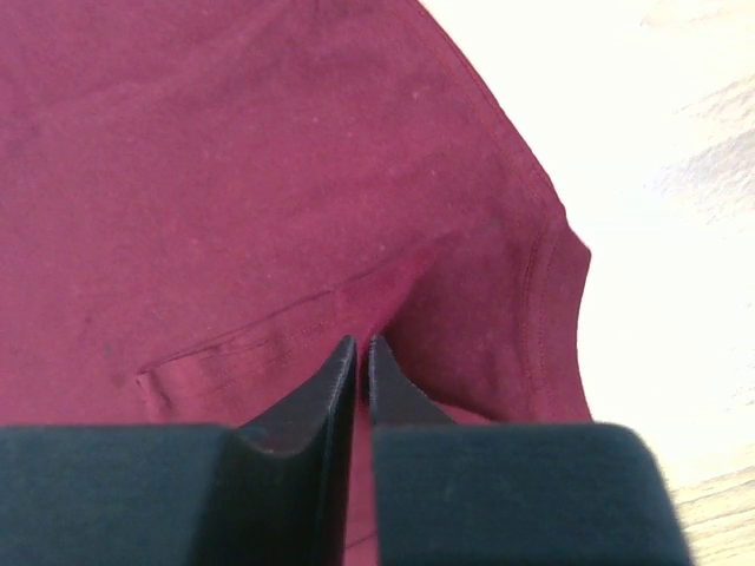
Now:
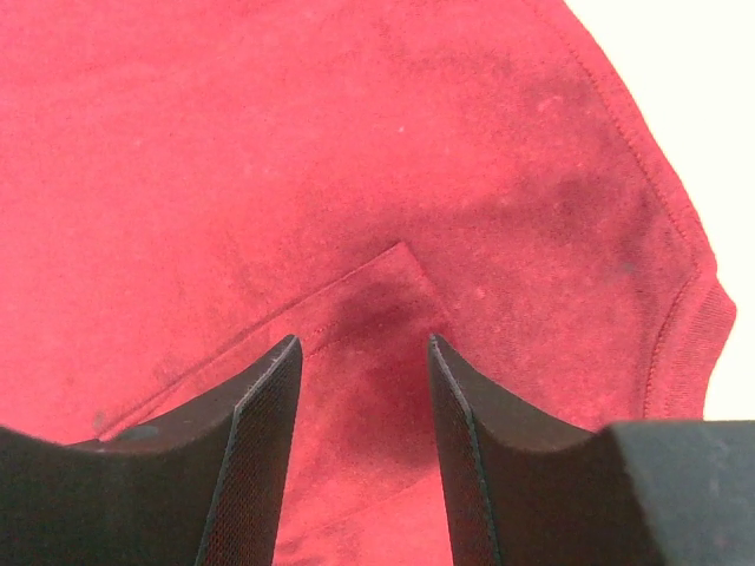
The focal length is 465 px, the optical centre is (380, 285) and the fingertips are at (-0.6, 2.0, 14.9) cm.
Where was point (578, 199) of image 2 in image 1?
[448, 167]
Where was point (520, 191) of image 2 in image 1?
[403, 162]
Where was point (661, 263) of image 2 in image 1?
[519, 216]
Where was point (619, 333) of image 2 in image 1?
[496, 278]
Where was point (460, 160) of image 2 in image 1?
[359, 141]
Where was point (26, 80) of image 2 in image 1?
[57, 99]
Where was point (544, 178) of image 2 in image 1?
[420, 150]
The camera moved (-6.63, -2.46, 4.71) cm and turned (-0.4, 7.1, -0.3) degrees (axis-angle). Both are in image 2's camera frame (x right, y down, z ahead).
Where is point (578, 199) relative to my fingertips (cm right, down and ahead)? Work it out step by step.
Same point in image 1: (448, 167)
Lens distortion: small
Corrected for the turn = (448, 167) rotated by (0.4, -7.1, 0.3) degrees = (391, 165)
Parallax in x = 391 − 578 = -187 px
Pixels from centre = 391 − 380 = 11 px
Depth = (focal length × move right − pixels from centre × move ahead) ÷ parallax = (465 × (-6.63) − 11 × 4.71) ÷ (-187) = (-3082.95 − 51.81) ÷ (-187) = -3134.76 ÷ (-187) = 16.8 cm
Right of the camera = (x − centre x) × depth ÷ focal length = (578 − 380) × 16.8 ÷ 465 = 7.2 cm
Down from the camera = (y − centre y) × depth ÷ focal length = (199 − 285) × 16.8 ÷ 465 = -3.1 cm
Offset = (right, down, depth) − fingertips = (7.2, -3.1, 16.8) − (-0.6, 2.0, 14.9) = (7.8, -5.1, 1.9) cm
Is that point where the fingertips would close? no
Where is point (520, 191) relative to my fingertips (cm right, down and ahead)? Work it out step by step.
Same point in image 1: (403, 162)
Lens distortion: small
Corrected for the turn = (403, 162) rotated by (0.4, -7.1, 0.3) degrees = (346, 158)
Parallax in x = 346 − 520 = -174 px
Pixels from centre = 346 − 380 = -34 px
Depth = (focal length × move right − pixels from centre × move ahead) ÷ parallax = (465 × (-6.63) − (-34) × 4.71) ÷ (-174) = (-3082.95 − (-160.14)) ÷ (-174) = -2922.81 ÷ (-174) = 16.8 cm
Right of the camera = (x − centre x) × depth ÷ focal length = (520 − 380) × 16.8 ÷ 465 = 5.1 cm
Down from the camera = (y − centre y) × depth ÷ focal length = (191 − 285) × 16.8 ÷ 465 = -3.4 cm
Offset = (right, down, depth) − fingertips = (5.1, -3.4, 16.8) − (-0.6, 2.0, 14.9) = (5.7, -5.4, 1.9) cm
Is that point where the fingertips would close? no
